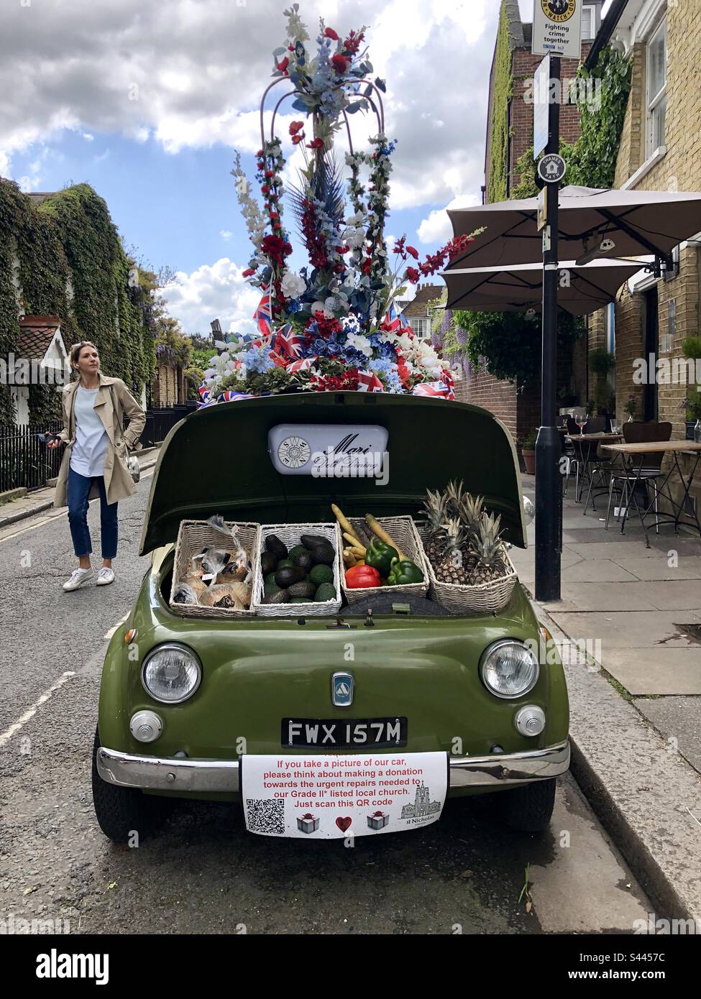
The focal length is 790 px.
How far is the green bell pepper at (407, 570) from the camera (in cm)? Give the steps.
Edge pixels: (387, 578), (424, 578)
True size ≈ 14.4 cm
Apparent size = 424 − 387 = 37 px
Distance from the camera = focal length × true size / apparent size = 790 × 14.4 / 37 = 307.5 cm
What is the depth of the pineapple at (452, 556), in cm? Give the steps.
Edge pixels: (450, 519), (453, 584)
True size ≈ 26.7 cm
Apparent size = √((453 − 450)² + (584 − 519)²) = 65 px
Distance from the camera = focal length × true size / apparent size = 790 × 26.7 / 65 = 324.5 cm
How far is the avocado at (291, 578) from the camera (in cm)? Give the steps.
Edge pixels: (274, 575), (305, 575)
True size ≈ 12.6 cm
Apparent size = 305 − 274 = 31 px
Distance from the camera = focal length × true size / apparent size = 790 × 12.6 / 31 = 321.1 cm
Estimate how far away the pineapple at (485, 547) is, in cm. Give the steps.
Edge pixels: (484, 512), (489, 581)
True size ≈ 28.1 cm
Apparent size = √((489 − 484)² + (581 − 512)²) = 69 px
Distance from the camera = focal length × true size / apparent size = 790 × 28.1 / 69 = 321.7 cm
